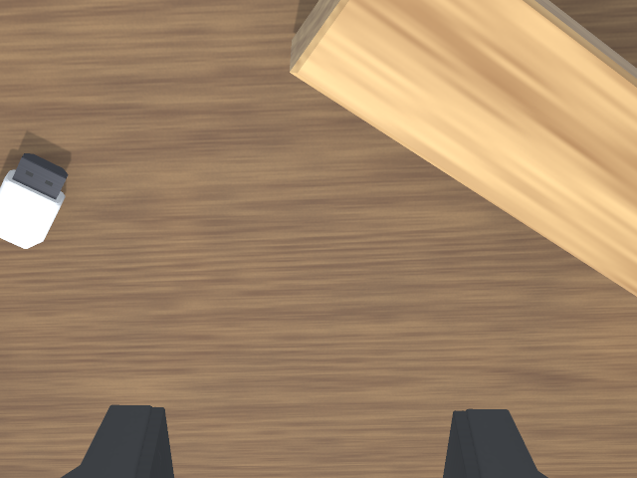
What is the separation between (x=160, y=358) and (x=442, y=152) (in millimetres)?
135

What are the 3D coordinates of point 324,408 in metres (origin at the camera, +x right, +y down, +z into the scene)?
(0.002, 0.065, 0.293)

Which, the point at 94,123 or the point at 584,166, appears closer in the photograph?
the point at 584,166

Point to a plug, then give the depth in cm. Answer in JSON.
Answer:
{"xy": [28, 201], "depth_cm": 23.2}

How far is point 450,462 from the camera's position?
136mm

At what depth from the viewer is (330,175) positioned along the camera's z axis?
0.773 ft

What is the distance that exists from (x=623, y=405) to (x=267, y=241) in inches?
5.95

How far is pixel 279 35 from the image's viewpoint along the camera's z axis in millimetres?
211

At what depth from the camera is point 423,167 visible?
0.234 m

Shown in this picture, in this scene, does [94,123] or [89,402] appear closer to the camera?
[94,123]

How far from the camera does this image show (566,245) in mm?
218

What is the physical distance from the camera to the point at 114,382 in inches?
11.22

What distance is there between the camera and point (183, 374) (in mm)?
283

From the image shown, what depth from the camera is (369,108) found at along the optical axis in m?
0.195

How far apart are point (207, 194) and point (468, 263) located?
8.8cm

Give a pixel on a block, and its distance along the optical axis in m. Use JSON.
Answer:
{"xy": [529, 122], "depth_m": 0.197}

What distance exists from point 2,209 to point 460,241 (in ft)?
0.473

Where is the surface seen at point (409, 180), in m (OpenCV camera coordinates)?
(0.028, -0.018, 0.237)
